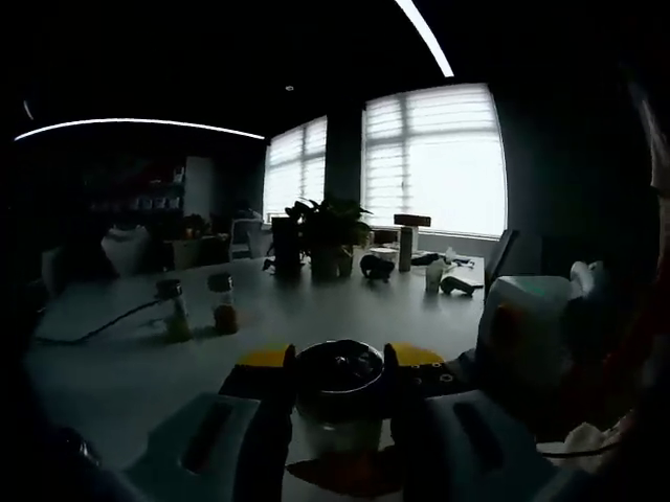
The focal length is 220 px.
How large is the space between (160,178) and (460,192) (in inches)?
208.88

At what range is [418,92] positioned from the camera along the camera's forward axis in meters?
2.051

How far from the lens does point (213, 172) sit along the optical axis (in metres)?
4.289

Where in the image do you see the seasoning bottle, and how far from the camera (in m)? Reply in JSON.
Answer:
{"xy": [337, 389], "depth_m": 0.083}

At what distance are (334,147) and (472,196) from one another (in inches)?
76.11

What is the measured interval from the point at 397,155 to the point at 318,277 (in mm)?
2047

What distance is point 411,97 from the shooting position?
2122mm

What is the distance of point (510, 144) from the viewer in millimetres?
1442

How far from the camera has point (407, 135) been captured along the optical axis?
2251mm

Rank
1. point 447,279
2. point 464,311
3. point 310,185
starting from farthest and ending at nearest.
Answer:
point 310,185, point 447,279, point 464,311

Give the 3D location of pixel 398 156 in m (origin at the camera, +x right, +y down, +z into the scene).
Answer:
(0.658, -1.082, 2.366)

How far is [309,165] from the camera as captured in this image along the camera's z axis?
328.8cm

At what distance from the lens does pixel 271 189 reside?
3946 mm

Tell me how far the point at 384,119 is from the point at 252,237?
2.118 metres

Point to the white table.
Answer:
(126, 366)

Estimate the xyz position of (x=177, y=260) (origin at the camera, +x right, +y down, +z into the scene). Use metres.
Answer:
(-1.970, 0.148, 2.092)

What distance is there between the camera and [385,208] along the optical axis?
2543 mm

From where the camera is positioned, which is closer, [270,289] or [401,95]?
[270,289]
